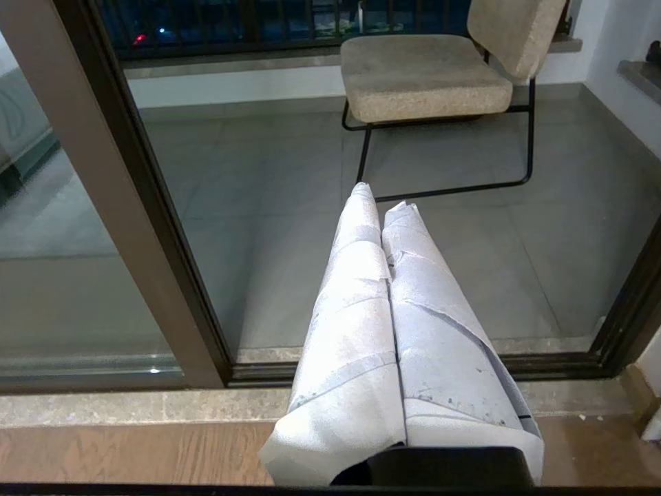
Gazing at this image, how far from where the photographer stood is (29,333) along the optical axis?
1.314m

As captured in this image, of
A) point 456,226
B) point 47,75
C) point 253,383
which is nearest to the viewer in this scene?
point 47,75

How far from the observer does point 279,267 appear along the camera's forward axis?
4.830 feet

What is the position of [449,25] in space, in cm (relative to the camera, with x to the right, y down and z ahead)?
(56.7, -106.0, 212.3)

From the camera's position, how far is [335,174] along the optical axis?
1.827 meters

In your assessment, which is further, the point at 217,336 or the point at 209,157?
the point at 209,157

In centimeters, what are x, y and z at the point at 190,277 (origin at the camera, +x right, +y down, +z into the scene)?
(-28.8, 6.2, 93.0)

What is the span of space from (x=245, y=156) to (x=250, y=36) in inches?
25.77

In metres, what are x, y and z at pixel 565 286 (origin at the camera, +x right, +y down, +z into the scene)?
(0.708, 0.115, 1.323)

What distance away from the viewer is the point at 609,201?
5.205 ft

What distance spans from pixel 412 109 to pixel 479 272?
56.6 cm

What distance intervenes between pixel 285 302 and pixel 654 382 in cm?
94.5

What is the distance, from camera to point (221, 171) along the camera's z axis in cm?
190.2

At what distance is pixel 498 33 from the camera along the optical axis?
1605 millimetres

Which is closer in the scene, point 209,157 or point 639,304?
point 639,304

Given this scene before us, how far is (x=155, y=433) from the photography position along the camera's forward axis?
1038 millimetres

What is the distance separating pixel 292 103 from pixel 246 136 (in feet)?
1.097

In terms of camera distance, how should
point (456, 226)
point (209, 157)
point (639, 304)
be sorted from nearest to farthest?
point (639, 304) → point (456, 226) → point (209, 157)

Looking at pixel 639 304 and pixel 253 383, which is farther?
pixel 253 383

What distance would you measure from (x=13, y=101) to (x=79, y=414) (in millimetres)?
1269

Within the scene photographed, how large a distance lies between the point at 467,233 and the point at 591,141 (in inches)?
32.33

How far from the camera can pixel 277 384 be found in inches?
44.11

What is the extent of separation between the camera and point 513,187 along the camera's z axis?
5.514 feet
